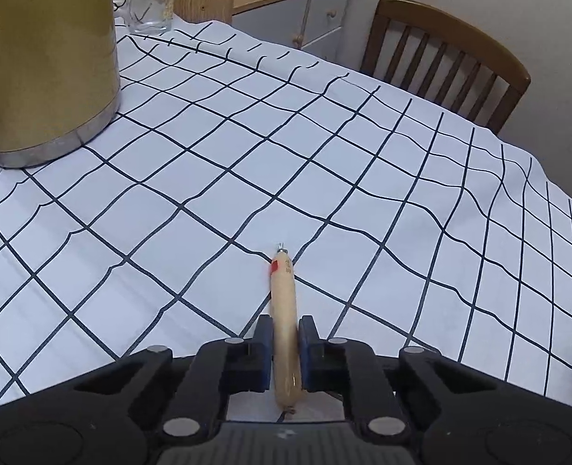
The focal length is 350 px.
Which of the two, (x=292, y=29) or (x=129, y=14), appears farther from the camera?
(x=292, y=29)

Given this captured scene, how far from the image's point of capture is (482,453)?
4.5 centimetres

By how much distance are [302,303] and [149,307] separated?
3.06 inches

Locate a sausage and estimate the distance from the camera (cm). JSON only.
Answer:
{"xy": [284, 326], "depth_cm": 13.6}

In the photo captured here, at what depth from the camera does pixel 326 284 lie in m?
0.187

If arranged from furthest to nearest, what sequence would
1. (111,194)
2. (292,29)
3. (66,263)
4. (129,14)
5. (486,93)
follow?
(486,93), (292,29), (129,14), (111,194), (66,263)

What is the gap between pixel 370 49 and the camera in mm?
864

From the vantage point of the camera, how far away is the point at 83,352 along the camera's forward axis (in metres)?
0.140

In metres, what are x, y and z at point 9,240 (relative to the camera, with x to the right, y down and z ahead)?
(-0.170, 0.004, 0.166)

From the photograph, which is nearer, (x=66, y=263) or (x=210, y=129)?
(x=66, y=263)

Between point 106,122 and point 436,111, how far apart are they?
1.051ft

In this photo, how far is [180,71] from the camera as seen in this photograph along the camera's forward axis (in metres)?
0.310

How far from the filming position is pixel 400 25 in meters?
0.791

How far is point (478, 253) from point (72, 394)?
0.811ft

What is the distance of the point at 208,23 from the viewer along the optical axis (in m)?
0.382

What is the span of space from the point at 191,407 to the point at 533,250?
286mm

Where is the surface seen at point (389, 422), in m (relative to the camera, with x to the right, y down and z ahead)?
(0.020, 0.037, 0.059)

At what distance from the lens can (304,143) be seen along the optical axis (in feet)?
0.861
